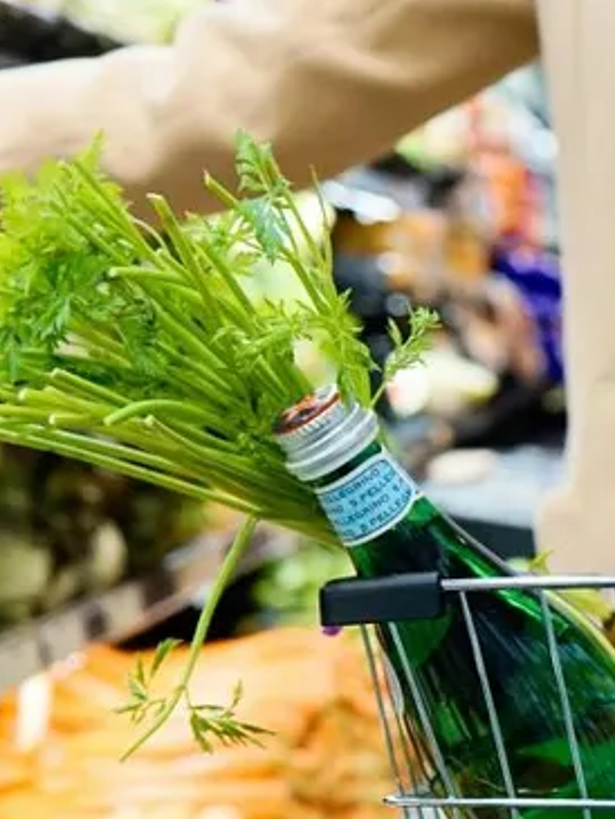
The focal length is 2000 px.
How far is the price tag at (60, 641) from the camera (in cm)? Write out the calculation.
Edges: (59, 613), (68, 658)
Physical size ≈ 5.6 cm
Apparent size = sqrt((68 - 59)^2 + (658 - 613)^2) = 46 px
Distance from the camera = focal length * physical size / apparent size = 2000 * 5.6 / 46 = 243.5 cm
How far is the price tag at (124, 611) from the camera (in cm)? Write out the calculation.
Edges: (122, 584), (121, 639)
Physical size ≈ 7.4 cm
Apparent size = sqrt((122 - 121)^2 + (639 - 584)^2) = 55 px
Distance from the camera = focal length * physical size / apparent size = 2000 * 7.4 / 55 = 269.1 cm
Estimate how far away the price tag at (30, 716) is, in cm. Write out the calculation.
Edges: (37, 674), (28, 751)
Physical size ≈ 10.8 cm
Apparent size = sqrt((37 - 28)^2 + (751 - 674)^2) = 78 px
Distance from the camera = focal length * physical size / apparent size = 2000 * 10.8 / 78 = 276.9 cm
